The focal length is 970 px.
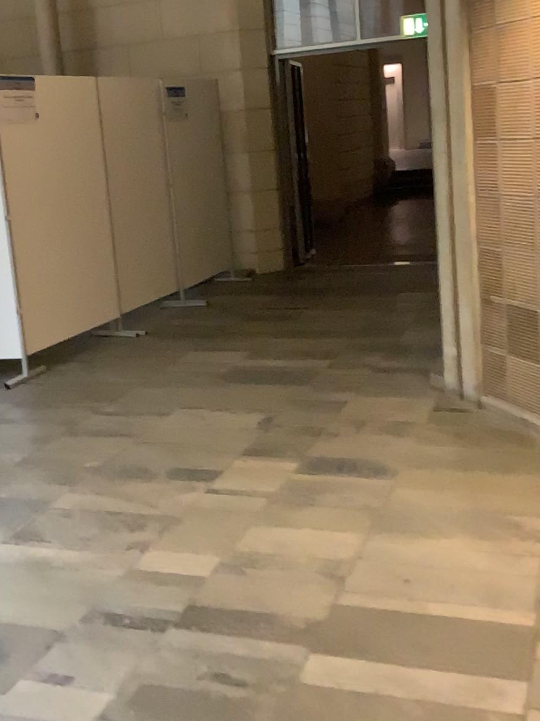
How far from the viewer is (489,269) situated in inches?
186

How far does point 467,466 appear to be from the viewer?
4.16 meters

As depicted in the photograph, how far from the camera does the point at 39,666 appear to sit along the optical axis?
9.29 feet

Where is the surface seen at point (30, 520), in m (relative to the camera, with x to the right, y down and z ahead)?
(-0.95, 0.63, 3.87)

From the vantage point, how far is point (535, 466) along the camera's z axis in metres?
4.15

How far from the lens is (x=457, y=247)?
4.80m

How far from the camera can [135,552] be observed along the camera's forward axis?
3.53 metres

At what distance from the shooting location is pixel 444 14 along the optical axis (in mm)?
4561

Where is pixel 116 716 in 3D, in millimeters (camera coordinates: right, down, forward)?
(-399, 918, 2581)

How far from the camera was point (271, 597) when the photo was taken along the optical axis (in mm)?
3142

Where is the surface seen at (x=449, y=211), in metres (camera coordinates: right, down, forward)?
(0.90, -0.76, 4.88)

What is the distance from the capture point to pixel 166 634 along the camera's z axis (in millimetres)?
2959

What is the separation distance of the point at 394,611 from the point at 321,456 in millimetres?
1384
